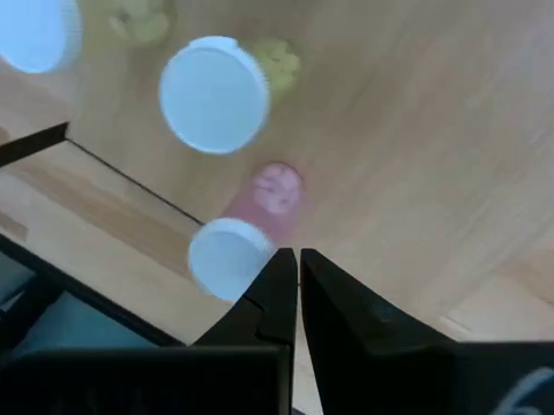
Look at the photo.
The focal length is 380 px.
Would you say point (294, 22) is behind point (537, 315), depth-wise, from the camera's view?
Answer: No.
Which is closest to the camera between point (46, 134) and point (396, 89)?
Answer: Point (396, 89).
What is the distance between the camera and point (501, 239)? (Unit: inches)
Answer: 6.0 in.
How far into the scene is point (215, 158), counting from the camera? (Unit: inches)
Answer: 6.5 in.
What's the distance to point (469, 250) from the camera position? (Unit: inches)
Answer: 6.2 in.
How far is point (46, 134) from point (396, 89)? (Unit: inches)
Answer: 6.0 in.
